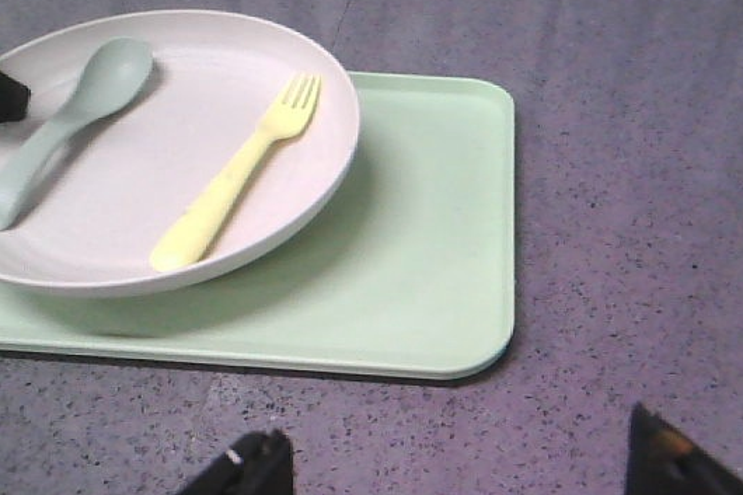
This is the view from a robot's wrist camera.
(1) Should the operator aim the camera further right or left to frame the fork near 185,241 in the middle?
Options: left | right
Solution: left
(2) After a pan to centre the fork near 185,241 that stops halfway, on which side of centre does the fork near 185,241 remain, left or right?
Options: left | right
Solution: left
